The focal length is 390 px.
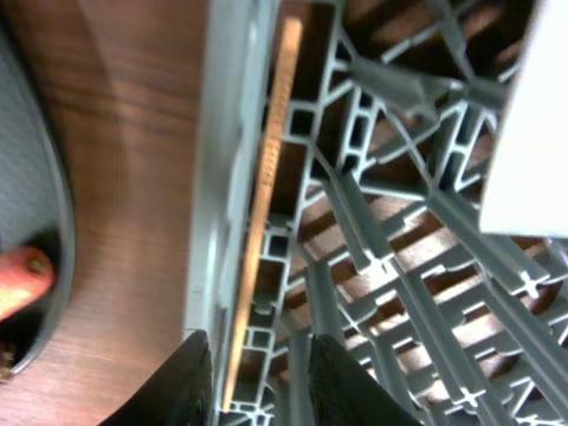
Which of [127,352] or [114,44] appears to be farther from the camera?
[127,352]

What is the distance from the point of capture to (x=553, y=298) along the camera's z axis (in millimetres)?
243

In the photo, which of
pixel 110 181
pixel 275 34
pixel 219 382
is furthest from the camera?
pixel 219 382

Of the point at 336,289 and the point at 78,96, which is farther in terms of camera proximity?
the point at 336,289

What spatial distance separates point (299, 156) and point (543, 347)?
0.151 meters

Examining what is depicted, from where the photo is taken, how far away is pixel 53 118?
0.192 meters

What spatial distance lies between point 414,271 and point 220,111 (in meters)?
0.168

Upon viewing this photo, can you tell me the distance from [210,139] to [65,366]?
24.0cm

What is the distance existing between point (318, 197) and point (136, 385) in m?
0.195

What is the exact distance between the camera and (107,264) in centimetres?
22.8

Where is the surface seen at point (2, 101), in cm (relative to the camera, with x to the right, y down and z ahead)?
(-14.4, -5.7, 18.6)

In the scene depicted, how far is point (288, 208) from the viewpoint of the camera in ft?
0.683

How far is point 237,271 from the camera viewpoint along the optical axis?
219mm

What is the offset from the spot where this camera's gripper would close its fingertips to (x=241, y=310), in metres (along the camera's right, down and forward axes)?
(-0.019, 0.023, 0.130)

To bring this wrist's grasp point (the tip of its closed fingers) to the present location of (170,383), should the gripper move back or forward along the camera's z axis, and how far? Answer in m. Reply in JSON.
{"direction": "back", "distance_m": 0.030}

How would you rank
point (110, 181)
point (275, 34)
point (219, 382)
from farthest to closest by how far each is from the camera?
point (219, 382)
point (110, 181)
point (275, 34)

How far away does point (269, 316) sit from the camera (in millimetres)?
235

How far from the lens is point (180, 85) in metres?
0.188

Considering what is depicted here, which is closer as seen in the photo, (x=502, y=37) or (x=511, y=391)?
(x=502, y=37)

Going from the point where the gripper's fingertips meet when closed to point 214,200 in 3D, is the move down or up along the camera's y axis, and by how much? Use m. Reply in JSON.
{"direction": "up", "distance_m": 0.038}

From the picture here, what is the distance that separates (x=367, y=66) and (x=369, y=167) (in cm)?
5.5

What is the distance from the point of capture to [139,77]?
0.186 m

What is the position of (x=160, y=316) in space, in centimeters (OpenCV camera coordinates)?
(-8.0, 6.7, 24.4)

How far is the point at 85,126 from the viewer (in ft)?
0.638

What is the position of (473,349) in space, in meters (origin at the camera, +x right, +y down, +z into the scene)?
(0.125, 0.090, 0.260)

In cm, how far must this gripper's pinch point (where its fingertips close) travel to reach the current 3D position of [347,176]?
11.4
